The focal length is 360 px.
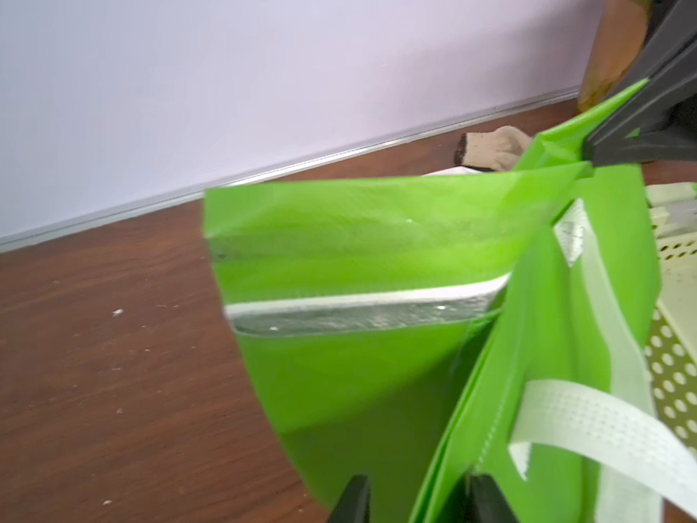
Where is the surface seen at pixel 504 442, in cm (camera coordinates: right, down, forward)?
(4.4, 4.8, 9.4)

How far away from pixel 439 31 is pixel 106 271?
0.49 metres

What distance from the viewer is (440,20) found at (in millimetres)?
462

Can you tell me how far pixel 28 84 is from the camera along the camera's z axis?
0.44m

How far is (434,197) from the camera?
0.09 m

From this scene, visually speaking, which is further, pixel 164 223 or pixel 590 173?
pixel 164 223

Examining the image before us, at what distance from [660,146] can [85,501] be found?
45.4cm

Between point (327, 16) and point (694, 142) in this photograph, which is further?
point (327, 16)

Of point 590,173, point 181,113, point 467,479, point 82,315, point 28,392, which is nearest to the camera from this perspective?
point 467,479

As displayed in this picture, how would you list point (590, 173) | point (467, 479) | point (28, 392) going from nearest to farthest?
point (467, 479) < point (590, 173) < point (28, 392)

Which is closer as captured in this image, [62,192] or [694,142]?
[694,142]

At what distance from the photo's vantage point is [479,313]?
0.307 feet

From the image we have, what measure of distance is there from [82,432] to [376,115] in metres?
0.47

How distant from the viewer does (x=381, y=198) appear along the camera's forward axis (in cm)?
8.6

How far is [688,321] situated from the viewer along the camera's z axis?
29.1 centimetres

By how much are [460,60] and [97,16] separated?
1.352 ft

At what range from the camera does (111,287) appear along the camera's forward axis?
17.77 inches

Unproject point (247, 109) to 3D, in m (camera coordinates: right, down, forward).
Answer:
(-0.121, -0.179, 0.493)

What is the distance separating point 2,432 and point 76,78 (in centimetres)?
32.6

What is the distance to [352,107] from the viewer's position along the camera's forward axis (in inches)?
20.40

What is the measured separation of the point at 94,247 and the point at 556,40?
0.68m

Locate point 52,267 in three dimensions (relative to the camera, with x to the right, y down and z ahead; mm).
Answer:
(-333, 7, 487)

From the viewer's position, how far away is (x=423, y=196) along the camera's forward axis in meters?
0.09
